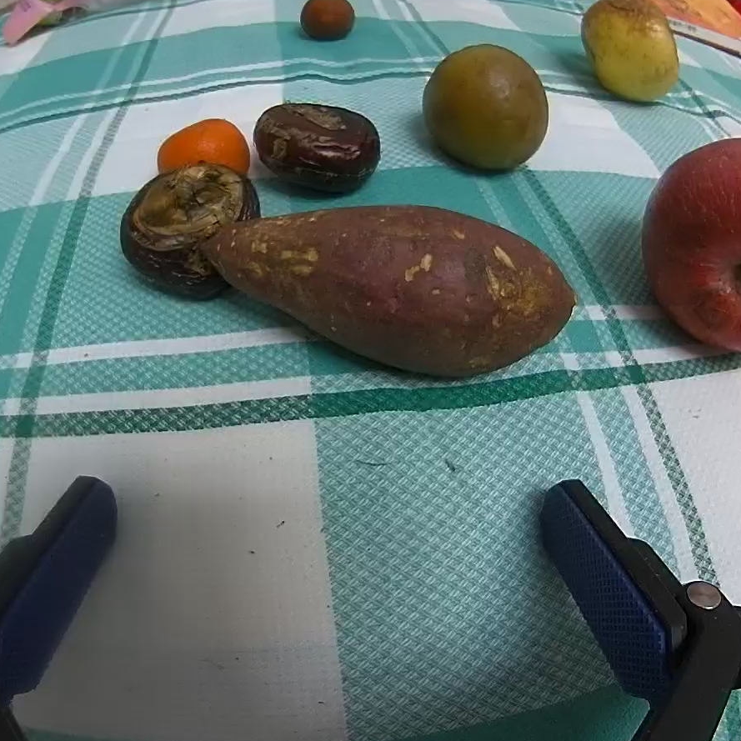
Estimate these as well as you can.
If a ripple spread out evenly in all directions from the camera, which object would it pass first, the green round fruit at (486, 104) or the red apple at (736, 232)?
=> the red apple
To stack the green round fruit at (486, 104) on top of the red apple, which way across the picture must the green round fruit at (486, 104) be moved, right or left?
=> right
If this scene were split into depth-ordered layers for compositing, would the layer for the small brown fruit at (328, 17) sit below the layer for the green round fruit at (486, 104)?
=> yes
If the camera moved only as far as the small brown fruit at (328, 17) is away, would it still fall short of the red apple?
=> no
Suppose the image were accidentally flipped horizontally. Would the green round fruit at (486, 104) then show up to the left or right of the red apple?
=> right
